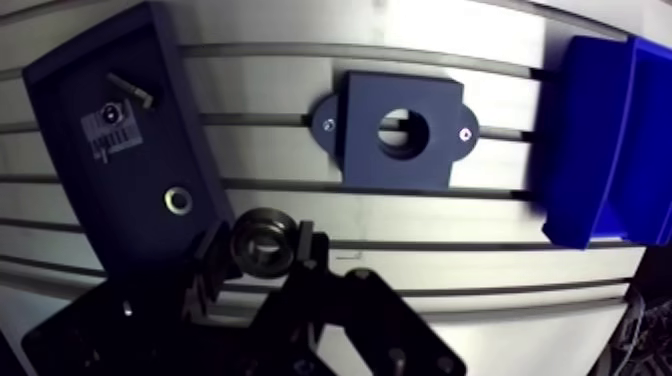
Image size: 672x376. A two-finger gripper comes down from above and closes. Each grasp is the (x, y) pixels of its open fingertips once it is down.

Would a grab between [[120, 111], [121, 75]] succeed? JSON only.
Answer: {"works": false, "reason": "blocked"}

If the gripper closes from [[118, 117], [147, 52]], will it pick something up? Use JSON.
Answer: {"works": false, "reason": "blocked"}

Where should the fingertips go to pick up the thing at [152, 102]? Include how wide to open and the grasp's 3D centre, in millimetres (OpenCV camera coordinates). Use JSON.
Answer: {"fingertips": [[134, 65], [138, 113]], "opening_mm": 35, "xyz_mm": [-140, -78, 240]}

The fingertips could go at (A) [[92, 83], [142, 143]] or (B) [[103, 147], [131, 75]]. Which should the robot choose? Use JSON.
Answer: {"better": "A", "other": "blocked"}

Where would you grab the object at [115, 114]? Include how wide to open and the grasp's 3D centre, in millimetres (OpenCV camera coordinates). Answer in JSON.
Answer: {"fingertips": [[113, 91], [118, 130]], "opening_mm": 30, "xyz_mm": [-161, -65, 247]}

